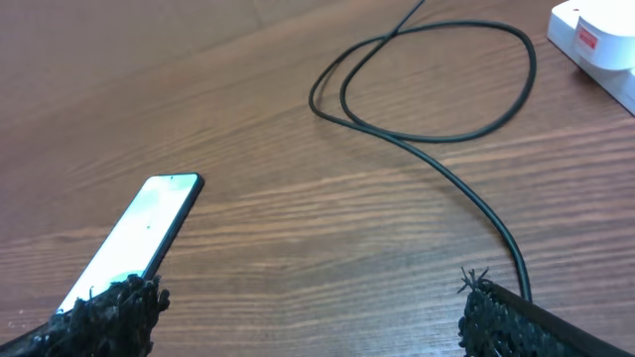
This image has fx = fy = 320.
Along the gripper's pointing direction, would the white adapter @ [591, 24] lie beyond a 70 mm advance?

Yes

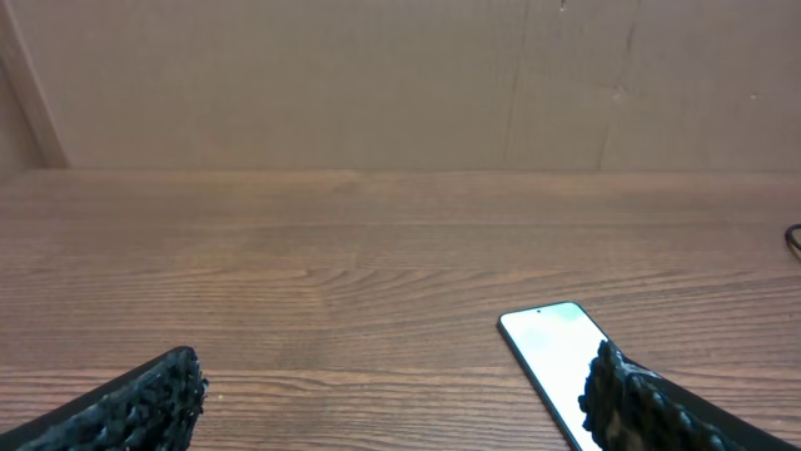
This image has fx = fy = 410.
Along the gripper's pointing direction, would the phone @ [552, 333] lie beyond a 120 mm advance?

Yes

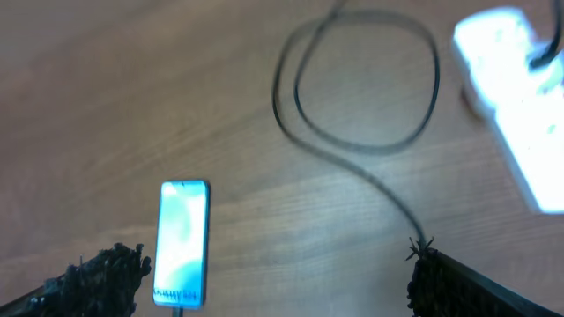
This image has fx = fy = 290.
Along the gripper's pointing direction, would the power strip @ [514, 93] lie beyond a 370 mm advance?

No

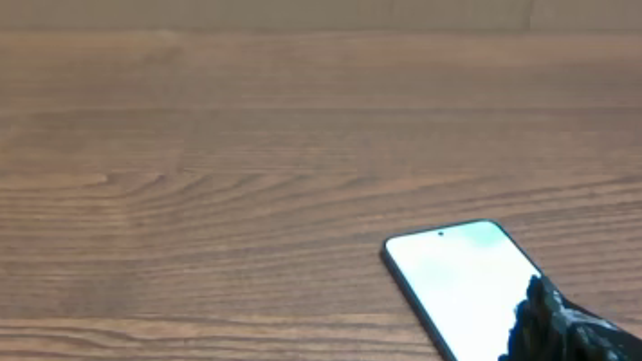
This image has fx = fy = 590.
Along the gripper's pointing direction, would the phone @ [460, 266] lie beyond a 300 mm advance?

No

